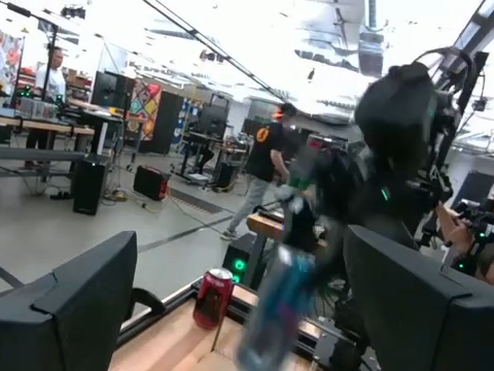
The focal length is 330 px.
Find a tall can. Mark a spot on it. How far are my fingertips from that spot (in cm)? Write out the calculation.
Where the fingertips would meet: pixel (232, 246), depth ≈ 11.0 cm
Tall can: pixel (269, 339), depth ≈ 33.7 cm
Ahead = object depth - fingertip depth = 33.7 - 11.0 = 22.7 cm
Right of the fingertips ≈ 5.8 cm
Down from the fingertips ≈ 13.4 cm
Total distance = √(ahead² + right² + down²) = √(22.7² + 5.8² + 13.4²) = 27.0 cm
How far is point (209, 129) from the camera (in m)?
5.848
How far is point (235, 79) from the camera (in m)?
5.643
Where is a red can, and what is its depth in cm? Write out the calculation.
Pixel: (214, 295)
Edges: (205, 328), (222, 268)
Size in the image = √((222 - 205)² + (328 - 268)²) = 62 px
Physical size ≈ 13.2 cm
Distance = focal length × physical size / size in the image = 330 × 13.2 / 62 = 70.3 cm
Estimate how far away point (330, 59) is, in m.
5.027
